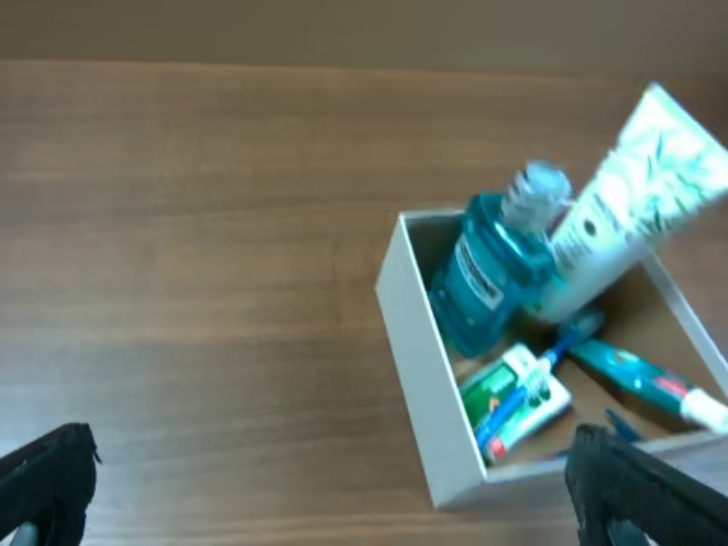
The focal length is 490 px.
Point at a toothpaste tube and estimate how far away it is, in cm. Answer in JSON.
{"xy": [669, 172], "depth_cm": 27.9}
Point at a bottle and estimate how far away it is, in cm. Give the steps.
Location: (496, 272)
Endpoints: (460, 236), (548, 279)
Size in pixels = √((548 − 460)² + (279 − 236)²) = 98 px
Physical size ≈ 6.7 cm
Distance from the camera = focal length × physical size / size in pixels = 490 × 6.7 / 98 = 33.5 cm
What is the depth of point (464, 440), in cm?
27.5
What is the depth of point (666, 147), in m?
0.280
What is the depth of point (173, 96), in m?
0.552
